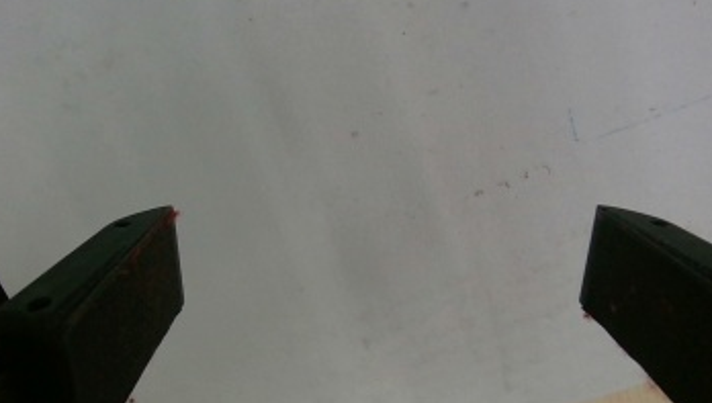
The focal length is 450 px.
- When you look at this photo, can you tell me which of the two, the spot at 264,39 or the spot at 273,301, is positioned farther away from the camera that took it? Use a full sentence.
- Given the spot at 264,39 and the spot at 273,301, the farther one from the lens is the spot at 273,301.
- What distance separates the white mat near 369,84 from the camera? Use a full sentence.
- The white mat near 369,84 lies at roughly 19.2 cm from the camera.
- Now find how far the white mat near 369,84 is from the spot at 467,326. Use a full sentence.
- The estimated distance from the white mat near 369,84 to the spot at 467,326 is 12.9 cm.
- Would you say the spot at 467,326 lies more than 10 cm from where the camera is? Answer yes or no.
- yes
